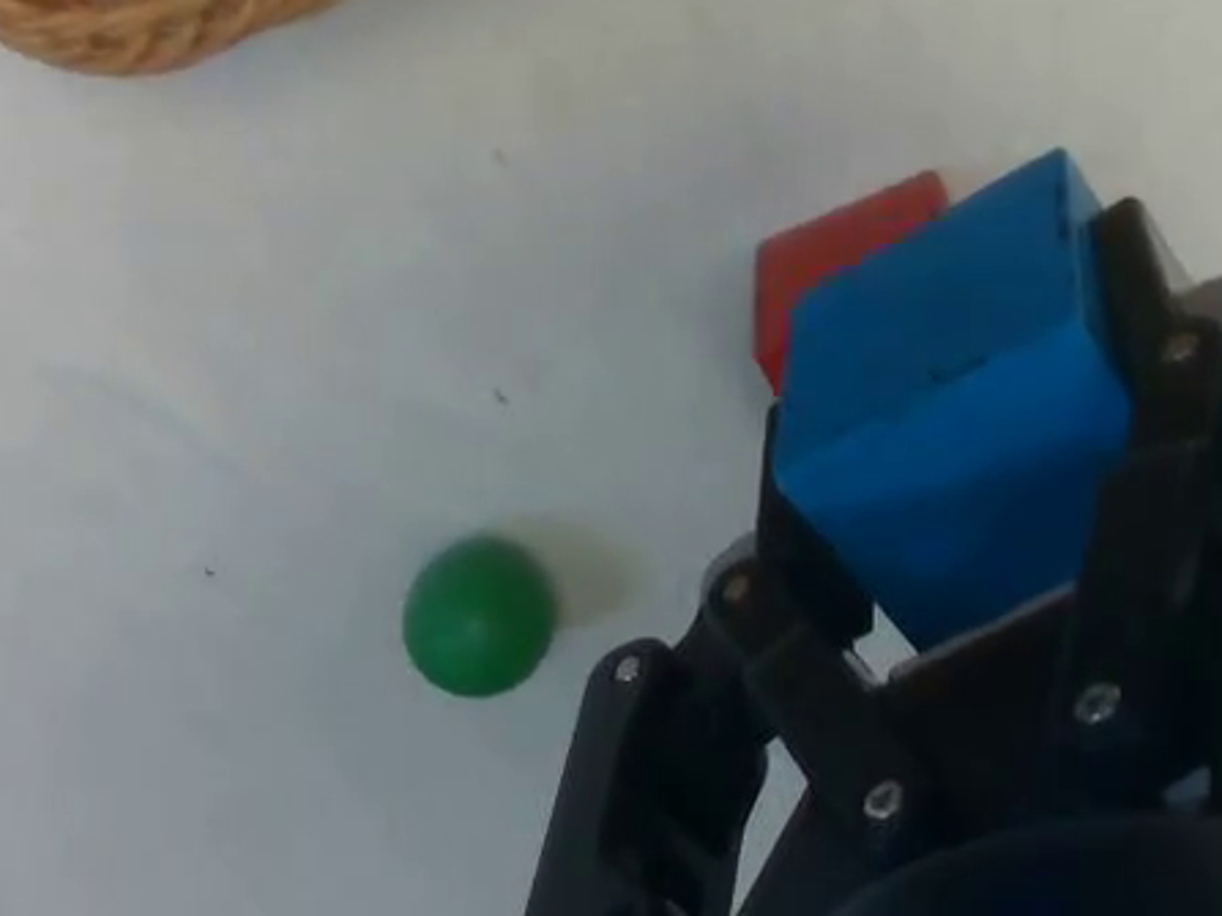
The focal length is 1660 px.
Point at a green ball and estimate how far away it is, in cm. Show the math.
Location: (477, 613)
Opposite edges: (423, 675), (537, 561)
Apparent span = √((537 − 423)² + (675 − 561)²) = 161 px
Physical span ≈ 4.5 cm
Distance = focal length × physical span ÷ apparent span = 1660 × 4.5 ÷ 161 = 46.4 cm
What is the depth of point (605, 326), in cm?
43.5
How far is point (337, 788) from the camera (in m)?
0.558
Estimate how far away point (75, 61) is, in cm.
32.8
